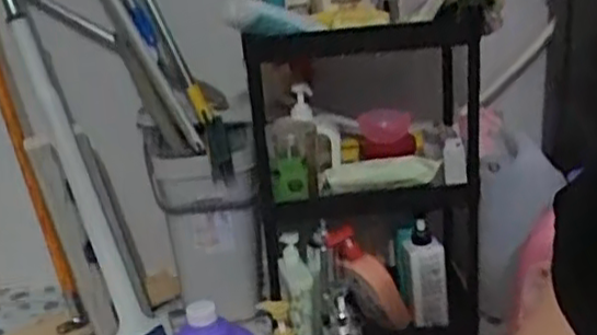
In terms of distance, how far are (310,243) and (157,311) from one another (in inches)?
14.81

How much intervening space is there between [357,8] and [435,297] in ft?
1.644

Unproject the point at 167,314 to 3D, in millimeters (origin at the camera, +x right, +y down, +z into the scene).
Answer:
(-248, 277, 1472)

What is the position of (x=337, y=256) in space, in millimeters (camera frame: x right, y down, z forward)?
(66, 148, 1299)

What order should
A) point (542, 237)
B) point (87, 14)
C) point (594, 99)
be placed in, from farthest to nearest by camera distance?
1. point (87, 14)
2. point (594, 99)
3. point (542, 237)

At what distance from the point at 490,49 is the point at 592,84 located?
0.284 m

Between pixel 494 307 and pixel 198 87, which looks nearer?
pixel 494 307

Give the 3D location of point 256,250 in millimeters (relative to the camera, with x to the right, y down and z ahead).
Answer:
(-83, 165, 1558)

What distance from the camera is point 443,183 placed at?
1.276 metres

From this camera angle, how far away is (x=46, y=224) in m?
1.296

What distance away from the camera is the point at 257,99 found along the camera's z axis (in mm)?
1289

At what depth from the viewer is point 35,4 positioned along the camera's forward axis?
54.55 inches

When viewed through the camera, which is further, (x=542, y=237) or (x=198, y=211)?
(x=198, y=211)

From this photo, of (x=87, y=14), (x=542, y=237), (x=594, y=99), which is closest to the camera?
(x=542, y=237)

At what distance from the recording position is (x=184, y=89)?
1.592 metres

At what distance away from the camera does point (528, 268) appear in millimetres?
1167

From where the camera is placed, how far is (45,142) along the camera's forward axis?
145.3cm

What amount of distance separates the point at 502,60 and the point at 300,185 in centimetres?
58.5

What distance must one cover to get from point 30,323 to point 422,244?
72.7cm

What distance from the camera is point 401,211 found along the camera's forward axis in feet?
4.229

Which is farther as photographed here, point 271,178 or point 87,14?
point 87,14

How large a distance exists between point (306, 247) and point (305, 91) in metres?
0.265

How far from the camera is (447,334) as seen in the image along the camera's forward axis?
1.338m
